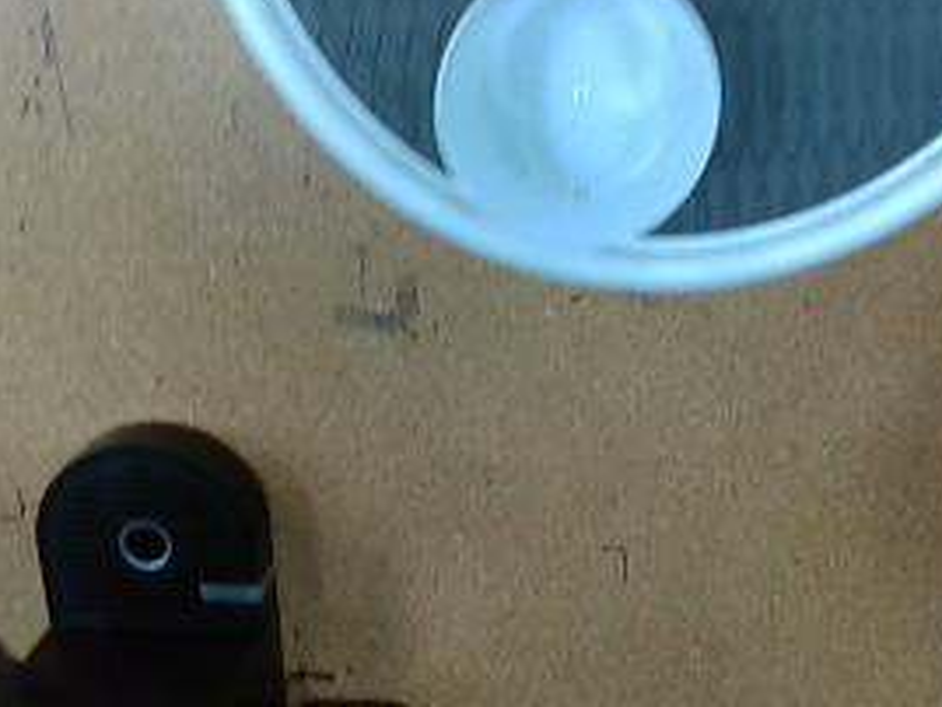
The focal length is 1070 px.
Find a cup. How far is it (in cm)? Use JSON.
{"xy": [583, 85], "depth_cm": 33.8}
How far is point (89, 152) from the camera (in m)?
0.546
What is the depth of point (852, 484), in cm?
58.2
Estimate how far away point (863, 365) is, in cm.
56.3
